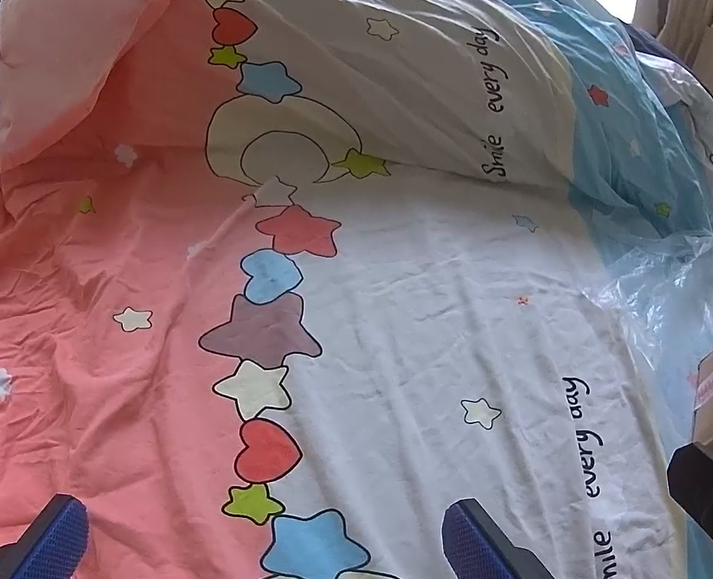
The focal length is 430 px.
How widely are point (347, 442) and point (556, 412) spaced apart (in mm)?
191

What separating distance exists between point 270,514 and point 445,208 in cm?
37.2

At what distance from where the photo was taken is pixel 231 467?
0.268 metres

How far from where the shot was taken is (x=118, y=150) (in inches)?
16.91

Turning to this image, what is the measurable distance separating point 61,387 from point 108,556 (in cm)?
13.4

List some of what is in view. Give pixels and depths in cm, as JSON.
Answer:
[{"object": "wrinkled bedsheet", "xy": [114, 317], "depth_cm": 31.0}]

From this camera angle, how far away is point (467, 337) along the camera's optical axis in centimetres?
37.5

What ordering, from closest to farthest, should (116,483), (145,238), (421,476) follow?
(116,483), (421,476), (145,238)

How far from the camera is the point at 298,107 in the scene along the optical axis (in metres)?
0.462

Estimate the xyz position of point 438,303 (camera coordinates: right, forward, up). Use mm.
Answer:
(75, 394, -11)

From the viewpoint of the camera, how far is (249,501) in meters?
0.255

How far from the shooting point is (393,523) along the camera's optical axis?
26.3 cm

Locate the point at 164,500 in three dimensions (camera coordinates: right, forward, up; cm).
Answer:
(-12.5, 24.0, -13.8)

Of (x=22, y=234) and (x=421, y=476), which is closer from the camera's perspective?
(x=421, y=476)

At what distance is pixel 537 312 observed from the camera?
0.412 meters

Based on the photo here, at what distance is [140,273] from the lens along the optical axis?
34.3 cm

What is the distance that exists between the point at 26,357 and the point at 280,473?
24.2 centimetres

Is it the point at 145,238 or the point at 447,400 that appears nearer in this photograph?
the point at 447,400
